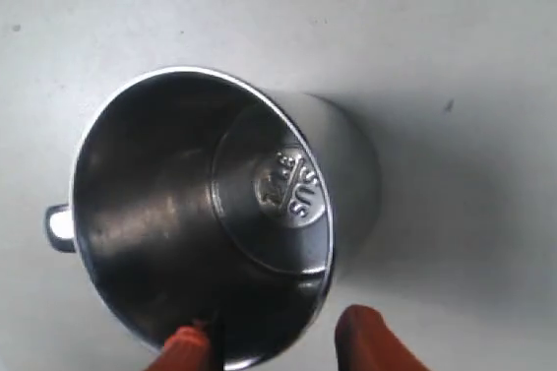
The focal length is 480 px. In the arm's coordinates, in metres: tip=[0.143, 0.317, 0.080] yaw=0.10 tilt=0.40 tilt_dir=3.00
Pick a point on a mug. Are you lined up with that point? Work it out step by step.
Mug: pixel (202, 207)
Where the gripper would land: (364, 246)
Offset right in the image: about -0.066 m
Offset up in the image: about 0.012 m
Image right, in the arm's axes = (cos(yaw), sin(yaw)) = (cos(0.10), sin(0.10)) = (0.995, 0.100)
Image up, in the arm's axes = (-sin(yaw), cos(yaw)) = (-0.100, 0.995)
Move = offset right * image right + offset up * image up = -0.066 * (0.995, 0.100) + 0.012 * (-0.100, 0.995) = (-0.067, 0.005) m
New position = tip + move = (0.143, 0.317) + (-0.067, 0.005) = (0.076, 0.322) m
Length of the move = sqrt((-0.067)^2 + 0.005^2) = 0.067 m
Lined up (within 0.02 m)? 0.067 >= 0.02, so no
